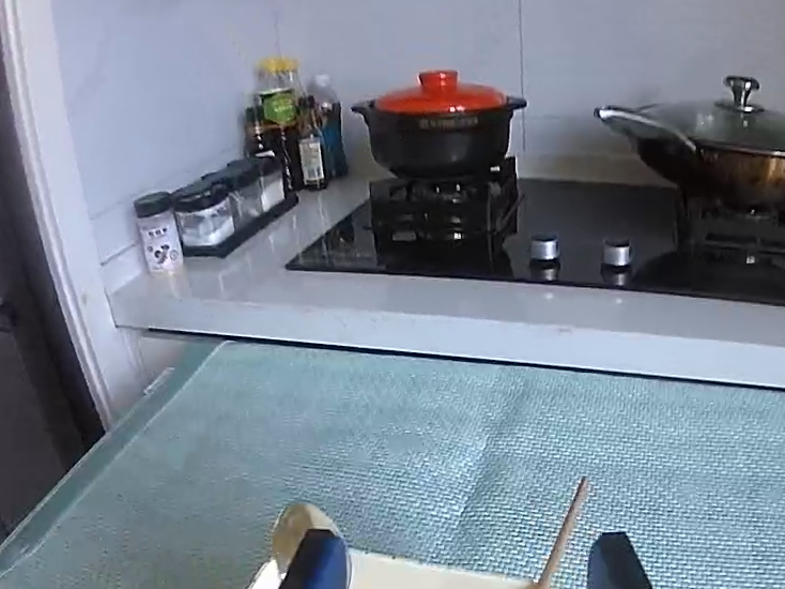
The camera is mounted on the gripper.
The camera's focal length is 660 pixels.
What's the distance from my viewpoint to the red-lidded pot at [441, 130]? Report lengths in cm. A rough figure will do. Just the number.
86

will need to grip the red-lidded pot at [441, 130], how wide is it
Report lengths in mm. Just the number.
215

